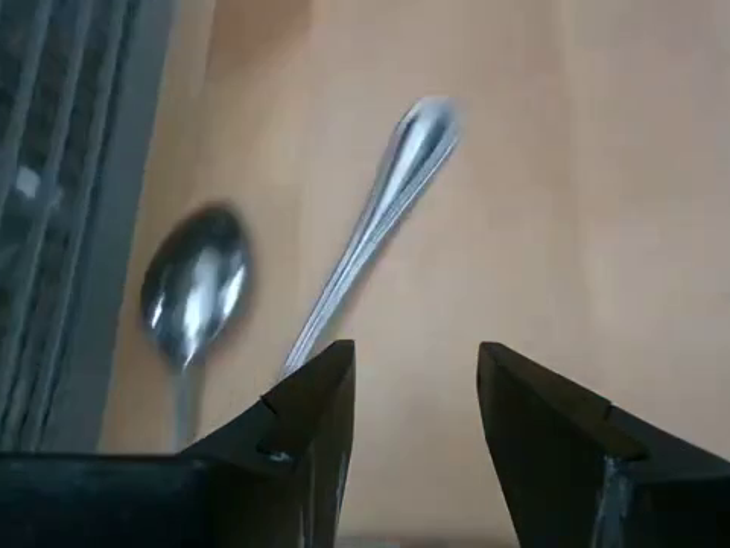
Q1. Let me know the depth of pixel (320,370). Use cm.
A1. 8.9cm

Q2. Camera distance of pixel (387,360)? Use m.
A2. 0.155m

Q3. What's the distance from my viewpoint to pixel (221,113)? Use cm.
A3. 20.2cm

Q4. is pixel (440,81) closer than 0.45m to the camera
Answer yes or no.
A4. Yes

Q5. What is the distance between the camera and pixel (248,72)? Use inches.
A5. 8.1in

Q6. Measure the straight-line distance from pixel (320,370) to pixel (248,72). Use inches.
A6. 6.3in

